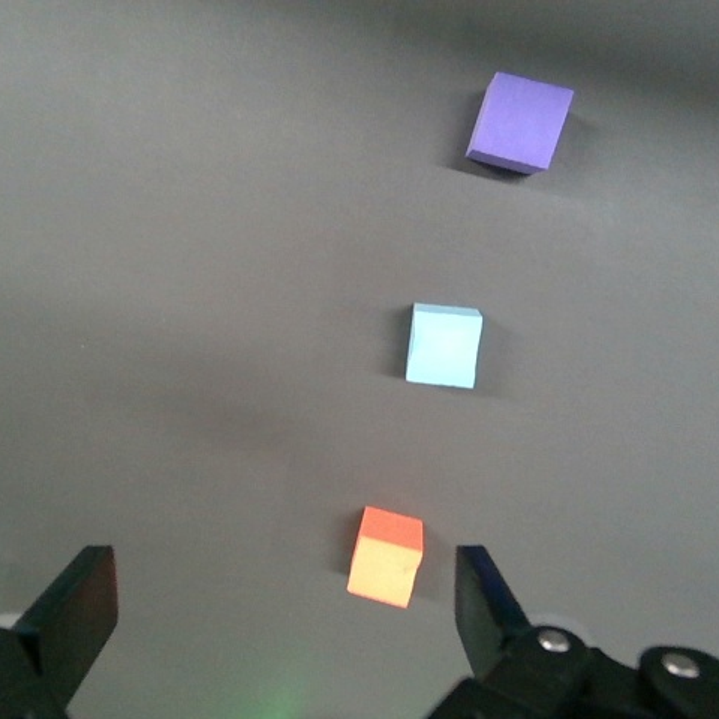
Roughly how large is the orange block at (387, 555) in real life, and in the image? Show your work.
Real size ~ 8.5 cm
Edge pixels: (376, 599), (398, 514)
Size in pixels = sqrt((398 - 376)**2 + (599 - 514)**2) = 88 px
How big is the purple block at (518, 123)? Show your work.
Real size ~ 6.3 cm
Edge pixels: (481, 111), (558, 136)
Size in pixels = sqrt((558 - 481)**2 + (136 - 111)**2) = 81 px
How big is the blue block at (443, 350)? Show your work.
Real size ~ 6.6 cm
Edge pixels: (439, 384), (449, 308)
Size in pixels = sqrt((449 - 439)**2 + (384 - 308)**2) = 77 px
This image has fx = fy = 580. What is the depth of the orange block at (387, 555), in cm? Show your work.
Distance = focal length * real size / size in pixels = 580 * 8.5 / 88 = 56.0 cm
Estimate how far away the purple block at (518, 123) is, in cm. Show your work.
Distance = focal length * real size / size in pixels = 580 * 6.3 / 81 = 45.1 cm
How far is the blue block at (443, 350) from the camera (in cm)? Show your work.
Distance = focal length * real size / size in pixels = 580 * 6.6 / 77 = 49.7 cm
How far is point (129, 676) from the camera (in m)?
0.691
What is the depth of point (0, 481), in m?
0.659
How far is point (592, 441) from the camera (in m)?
0.549
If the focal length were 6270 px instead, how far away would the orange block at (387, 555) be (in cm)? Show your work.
Distance = focal length * real size / size in pixels = 6270 * 8.5 / 88 = 605.6 cm
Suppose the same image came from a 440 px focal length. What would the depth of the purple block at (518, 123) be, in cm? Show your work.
Distance = focal length * real size / size in pixels = 440 * 6.3 / 81 = 34.2 cm
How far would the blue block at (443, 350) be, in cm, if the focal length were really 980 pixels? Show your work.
Distance = focal length * real size / size in pixels = 980 * 6.6 / 77 = 84.0 cm
